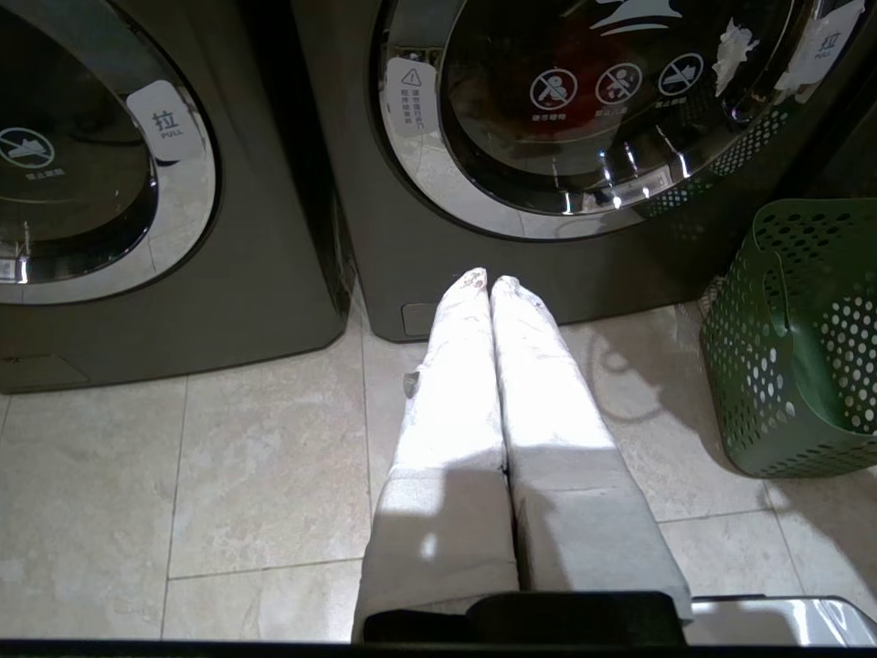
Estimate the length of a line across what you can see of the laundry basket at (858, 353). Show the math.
Actual size ≈ 40.1 cm
Opposite edges: (857, 198), (860, 469)
Size in pixels = √((860 − 857)² + (469 − 198)²) = 271 px
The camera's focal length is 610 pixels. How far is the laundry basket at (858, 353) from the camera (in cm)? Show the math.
Distance = focal length × actual size / size in pixels = 610 × 40.1 / 271 = 90.3 cm
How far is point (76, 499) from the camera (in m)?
1.04
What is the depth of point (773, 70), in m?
0.69
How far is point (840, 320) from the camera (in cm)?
103.3
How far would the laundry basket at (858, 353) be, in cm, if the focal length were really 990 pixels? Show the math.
Distance = focal length × actual size / size in pixels = 990 × 40.1 / 271 = 146.5 cm
